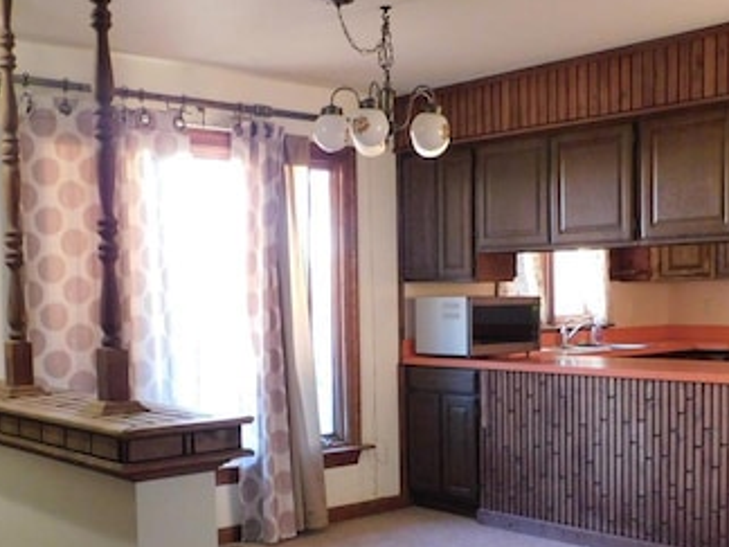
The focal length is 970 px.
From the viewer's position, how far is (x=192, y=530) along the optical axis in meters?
2.23

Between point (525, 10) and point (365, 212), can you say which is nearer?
point (525, 10)

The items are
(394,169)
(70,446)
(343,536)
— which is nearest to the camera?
(70,446)

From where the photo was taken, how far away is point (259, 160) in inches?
200

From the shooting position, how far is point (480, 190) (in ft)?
18.1

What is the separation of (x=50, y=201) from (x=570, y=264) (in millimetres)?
3632

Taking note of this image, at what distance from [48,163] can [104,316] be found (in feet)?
7.18

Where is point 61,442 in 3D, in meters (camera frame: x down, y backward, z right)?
(0.40, -2.32, -0.72)

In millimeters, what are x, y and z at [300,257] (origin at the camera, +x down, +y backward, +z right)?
(-75, -5140, -331)

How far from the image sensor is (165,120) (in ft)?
15.8

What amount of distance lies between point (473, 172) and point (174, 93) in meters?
1.69

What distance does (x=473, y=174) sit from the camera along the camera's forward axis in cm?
557

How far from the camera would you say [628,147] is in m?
4.76

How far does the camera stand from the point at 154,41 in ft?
15.0

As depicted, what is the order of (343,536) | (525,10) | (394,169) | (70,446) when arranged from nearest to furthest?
1. (70,446)
2. (525,10)
3. (343,536)
4. (394,169)

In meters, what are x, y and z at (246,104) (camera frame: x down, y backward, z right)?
(-0.85, -5.14, -0.60)

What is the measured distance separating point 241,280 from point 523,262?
7.11 ft

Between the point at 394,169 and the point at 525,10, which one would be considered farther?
the point at 394,169

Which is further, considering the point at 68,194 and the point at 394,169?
the point at 394,169

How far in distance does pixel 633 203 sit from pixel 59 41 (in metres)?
2.77

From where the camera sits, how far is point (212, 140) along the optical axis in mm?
5008

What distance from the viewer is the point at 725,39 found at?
4.30m

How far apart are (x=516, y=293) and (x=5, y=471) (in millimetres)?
4166
